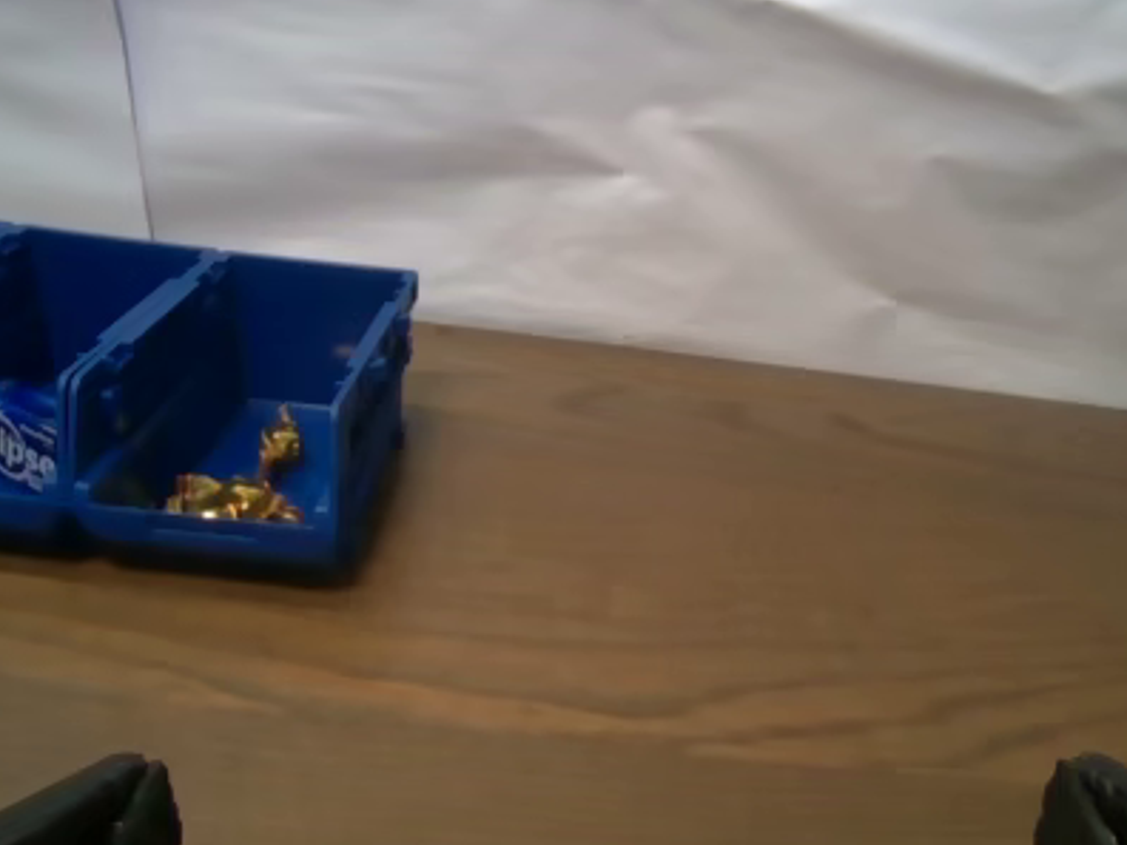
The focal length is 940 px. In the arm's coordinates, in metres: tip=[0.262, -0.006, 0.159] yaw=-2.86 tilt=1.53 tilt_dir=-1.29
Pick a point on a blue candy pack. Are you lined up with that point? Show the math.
Blue candy pack: at (7, 408)
Going straight down, the gripper lands: below the picture
Gap right in the picture ≈ -0.246 m
Gap up in the picture ≈ 0.268 m
Picture right, in the arm's axes = (cos(yaw), sin(yaw)) = (cos(-2.86), sin(-2.86)) = (-0.961, -0.278)
Picture up, in the arm's axes = (-sin(yaw), cos(yaw)) = (0.278, -0.961)
Move = gap right * picture right + gap up * picture up = -0.246 * (-0.961, -0.278) + 0.268 * (0.278, -0.961) = (0.311, -0.189) m
New position = tip + move = (0.262, -0.006) + (0.311, -0.189) = (0.573, -0.195) m
Length of the move = sqrt(0.311^2 + (-0.189)^2) = 0.364 m
Lined up (within 0.02 m)? 0.364 >= 0.02, so no
